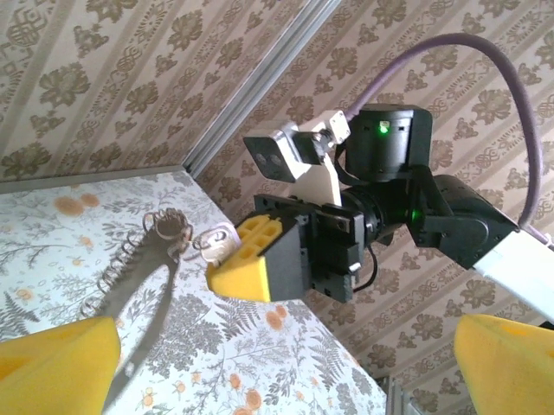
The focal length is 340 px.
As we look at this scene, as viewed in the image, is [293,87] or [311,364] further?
[293,87]

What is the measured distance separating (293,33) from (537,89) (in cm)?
49.0

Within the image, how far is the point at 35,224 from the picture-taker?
45.0cm

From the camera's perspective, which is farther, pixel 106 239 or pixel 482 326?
pixel 106 239

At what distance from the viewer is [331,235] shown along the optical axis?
249 mm

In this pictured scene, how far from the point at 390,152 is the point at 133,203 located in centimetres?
49.3

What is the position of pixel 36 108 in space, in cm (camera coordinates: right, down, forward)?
(-31.5, -12.9, 43.3)

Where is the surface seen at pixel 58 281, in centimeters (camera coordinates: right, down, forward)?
(-27.8, 9.2, 41.9)

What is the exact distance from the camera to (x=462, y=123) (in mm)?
675

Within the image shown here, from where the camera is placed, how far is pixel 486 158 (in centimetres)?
67.2

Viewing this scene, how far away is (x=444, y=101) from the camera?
67.9 cm

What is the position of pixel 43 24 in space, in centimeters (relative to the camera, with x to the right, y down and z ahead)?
(-25.4, -19.8, 35.9)

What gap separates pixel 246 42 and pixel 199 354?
566 mm

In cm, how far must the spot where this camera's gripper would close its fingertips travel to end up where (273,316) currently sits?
60.5

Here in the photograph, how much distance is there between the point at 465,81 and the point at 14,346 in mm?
777

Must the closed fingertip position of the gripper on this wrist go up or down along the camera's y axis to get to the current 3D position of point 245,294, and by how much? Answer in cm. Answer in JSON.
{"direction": "down", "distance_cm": 2.2}

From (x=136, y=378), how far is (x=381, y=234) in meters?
0.335

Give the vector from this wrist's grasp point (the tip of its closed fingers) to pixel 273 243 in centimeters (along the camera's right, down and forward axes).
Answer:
(-0.6, -1.1, 13.1)

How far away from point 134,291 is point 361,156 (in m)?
0.381

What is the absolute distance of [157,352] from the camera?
1.455 feet

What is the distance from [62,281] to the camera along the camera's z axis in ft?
1.385

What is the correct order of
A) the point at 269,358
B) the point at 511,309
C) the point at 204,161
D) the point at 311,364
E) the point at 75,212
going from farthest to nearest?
the point at 204,161 → the point at 511,309 → the point at 311,364 → the point at 269,358 → the point at 75,212

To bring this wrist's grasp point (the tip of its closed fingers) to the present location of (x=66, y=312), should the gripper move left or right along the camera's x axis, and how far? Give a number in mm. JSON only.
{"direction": "left", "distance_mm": 258}

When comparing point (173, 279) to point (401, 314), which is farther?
point (401, 314)

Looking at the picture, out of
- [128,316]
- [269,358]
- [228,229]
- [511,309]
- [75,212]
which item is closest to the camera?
[228,229]

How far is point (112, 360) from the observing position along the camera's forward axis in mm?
93

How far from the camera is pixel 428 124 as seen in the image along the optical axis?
27.3 centimetres
